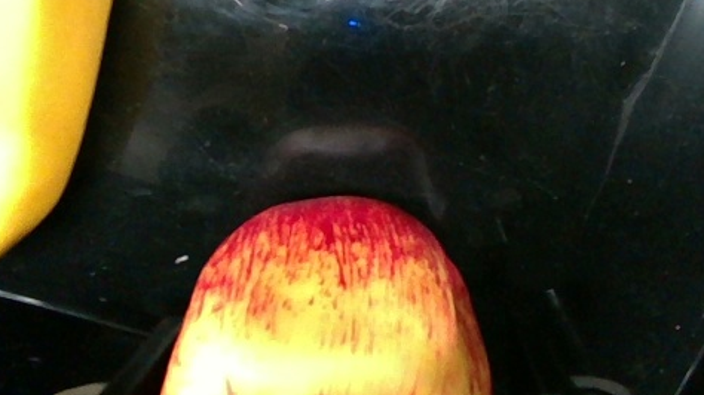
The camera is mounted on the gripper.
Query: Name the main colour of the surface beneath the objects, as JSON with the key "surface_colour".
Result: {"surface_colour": "black"}
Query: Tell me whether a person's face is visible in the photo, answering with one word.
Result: No
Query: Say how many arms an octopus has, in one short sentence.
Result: An octopus has eight arms.
Query: To point the jaws dead-on at the spot at (0, 5), how much should they move horizontally and vertically in the gripper's frame in mm? A rough figure will do. Return JSON. Positive means right and down.
Result: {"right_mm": -60, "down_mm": -87}
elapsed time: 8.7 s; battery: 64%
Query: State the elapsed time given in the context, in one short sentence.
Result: The elapsed time is 8.7 s.
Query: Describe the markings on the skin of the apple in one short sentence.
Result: The apple has red streaks and speckles over a yellow background.
Query: What's the distance between the gripper's fingertips and the red-and-yellow apple at (323, 340) in mm? A rough figure will do. Return JSON.
Result: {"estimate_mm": 68}
